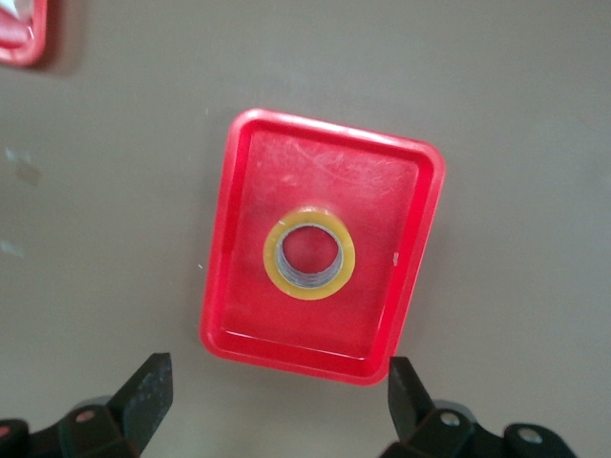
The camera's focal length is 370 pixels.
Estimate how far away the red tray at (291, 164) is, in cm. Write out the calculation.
Physical size ≈ 33.0 cm
Edges: (293, 370), (341, 126)
Size in pixels = sqrt((341 - 293)^2 + (370 - 126)^2) = 249 px
Distance = focal length * physical size / size in pixels = 370 * 33.0 / 249 = 49.0 cm
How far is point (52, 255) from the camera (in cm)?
51.7
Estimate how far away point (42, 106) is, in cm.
47.3
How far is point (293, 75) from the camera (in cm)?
45.4
